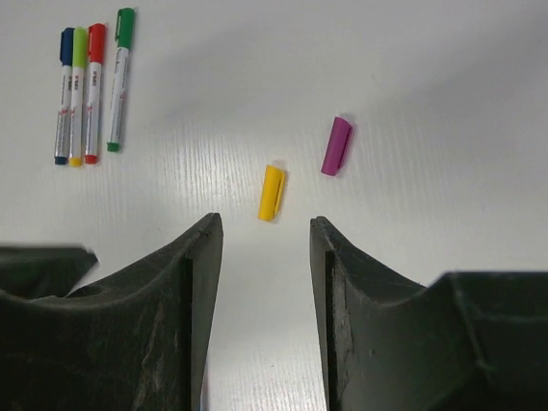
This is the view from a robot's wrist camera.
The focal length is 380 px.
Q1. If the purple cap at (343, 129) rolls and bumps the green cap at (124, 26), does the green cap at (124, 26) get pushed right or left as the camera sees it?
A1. left

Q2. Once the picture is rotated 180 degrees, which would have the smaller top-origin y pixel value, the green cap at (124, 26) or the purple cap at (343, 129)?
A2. the purple cap

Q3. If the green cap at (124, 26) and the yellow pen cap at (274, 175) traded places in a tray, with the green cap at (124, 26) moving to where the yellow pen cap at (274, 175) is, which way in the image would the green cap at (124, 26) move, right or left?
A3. right

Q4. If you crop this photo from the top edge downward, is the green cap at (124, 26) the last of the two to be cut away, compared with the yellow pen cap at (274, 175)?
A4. no

